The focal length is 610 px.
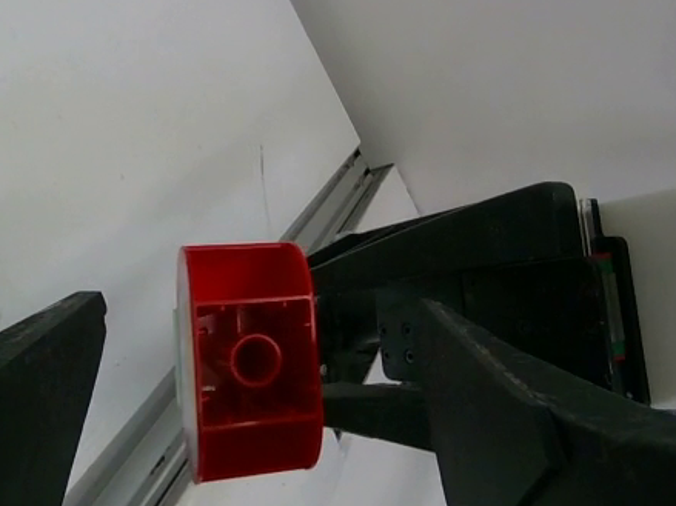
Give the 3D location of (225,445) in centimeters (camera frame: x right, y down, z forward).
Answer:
(-2.7, 4.6, 14.4)

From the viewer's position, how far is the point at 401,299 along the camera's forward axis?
0.24 meters

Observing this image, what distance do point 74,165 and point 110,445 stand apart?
194mm

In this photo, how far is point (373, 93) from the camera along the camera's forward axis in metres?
0.82

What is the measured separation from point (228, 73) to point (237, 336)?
1.639ft

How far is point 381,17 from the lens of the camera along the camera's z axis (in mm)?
767

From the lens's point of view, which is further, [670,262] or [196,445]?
[670,262]

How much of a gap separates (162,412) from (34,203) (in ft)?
0.57

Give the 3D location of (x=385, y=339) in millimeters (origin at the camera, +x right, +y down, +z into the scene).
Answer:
(19, 35, 250)

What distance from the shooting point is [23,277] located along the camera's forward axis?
1.178ft

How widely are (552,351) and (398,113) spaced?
0.68m

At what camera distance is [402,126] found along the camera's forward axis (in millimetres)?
834

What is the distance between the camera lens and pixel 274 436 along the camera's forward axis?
146mm

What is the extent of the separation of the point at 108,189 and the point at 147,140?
66mm

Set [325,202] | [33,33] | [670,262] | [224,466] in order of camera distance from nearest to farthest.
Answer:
1. [224,466]
2. [670,262]
3. [33,33]
4. [325,202]

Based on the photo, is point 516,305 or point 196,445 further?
point 516,305

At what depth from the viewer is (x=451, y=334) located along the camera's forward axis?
0.393 ft

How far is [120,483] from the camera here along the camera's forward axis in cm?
39.1

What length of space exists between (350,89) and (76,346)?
0.75 meters

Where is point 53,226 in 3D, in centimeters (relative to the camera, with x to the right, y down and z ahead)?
(-18.9, -1.7, 38.4)

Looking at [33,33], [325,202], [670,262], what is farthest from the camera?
[325,202]

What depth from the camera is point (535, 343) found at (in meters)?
0.19

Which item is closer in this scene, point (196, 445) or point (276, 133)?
point (196, 445)
